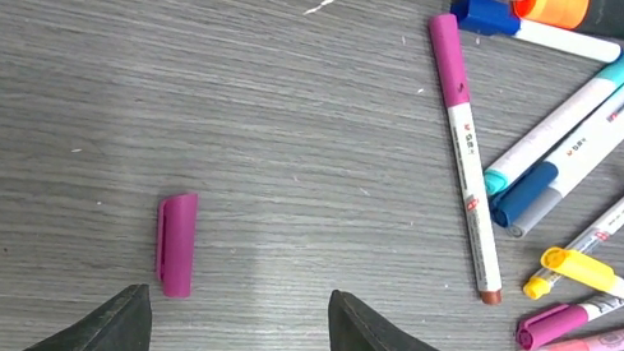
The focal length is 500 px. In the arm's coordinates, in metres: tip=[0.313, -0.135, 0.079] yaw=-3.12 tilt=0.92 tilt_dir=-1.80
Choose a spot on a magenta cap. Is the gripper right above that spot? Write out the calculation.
Magenta cap: pixel (178, 208)
Where the gripper would land: (194, 282)
Offset right in the picture: about -0.008 m
Offset up in the picture: about 0.029 m
Picture right, in the arm's axes = (cos(yaw), sin(yaw)) = (cos(-3.12), sin(-3.12)) = (-1.000, -0.022)
Picture up, in the arm's axes = (-sin(yaw), cos(yaw)) = (0.022, -1.000)
Move = offset right * picture right + offset up * picture up = -0.008 * (-1.000, -0.022) + 0.029 * (0.022, -1.000) = (0.009, -0.029) m
Target = tip + move = (0.313, -0.135) + (0.009, -0.029) = (0.322, -0.164) m
Length of the move = sqrt(0.009^2 + (-0.029)^2) = 0.030 m
Lined up (within 0.02 m)? 0.030 >= 0.02, so no
